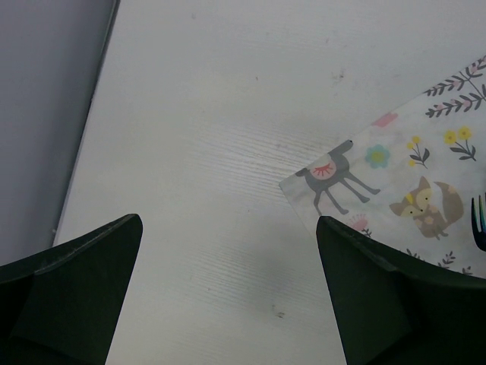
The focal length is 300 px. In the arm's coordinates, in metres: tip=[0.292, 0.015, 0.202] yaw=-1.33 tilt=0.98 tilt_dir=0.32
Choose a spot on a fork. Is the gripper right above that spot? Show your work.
Fork: pixel (480, 235)
Where the gripper would land: (253, 217)
Error right in the image ≈ 0.235 m
Error up in the image ≈ -0.016 m
Image right, in the arm's axes = (cos(yaw), sin(yaw)) = (cos(-1.33), sin(-1.33)) = (0.238, -0.971)
Image up, in the arm's axes = (-sin(yaw), cos(yaw)) = (0.971, 0.238)
Move = error right × image right + error up × image up = 0.235 × (0.238, -0.971) + (-0.016) × (0.971, 0.238) = (0.040, -0.232) m
New position = tip + move = (0.292, 0.015) + (0.040, -0.232) = (0.332, -0.217) m
Length of the move = √(0.040² + (-0.232)²) = 0.235 m
Lined up (within 0.02 m)? 0.235 ≥ 0.02, so no
